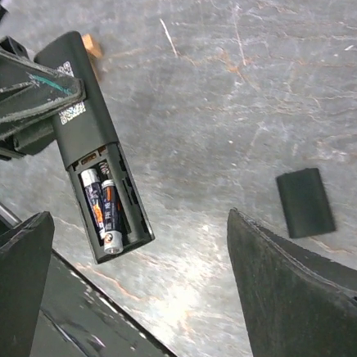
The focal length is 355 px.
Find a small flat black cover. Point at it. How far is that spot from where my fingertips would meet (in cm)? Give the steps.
Where the fingertips would meet: at (139, 219), depth: about 14.9 cm
Small flat black cover: at (304, 203), depth: about 32.9 cm
Ahead = object depth - fingertip depth = 32.9 - 14.9 = 18.0 cm
Right of the fingertips: about 15.3 cm
Down from the fingertips: about 0.6 cm
Total distance = sqrt(ahead^2 + right^2 + down^2) = sqrt(18.0^2 + 15.3^2 + 0.6^2) = 23.6 cm
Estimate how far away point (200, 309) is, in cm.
35.2
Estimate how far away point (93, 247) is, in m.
0.204
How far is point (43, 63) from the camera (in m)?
0.242
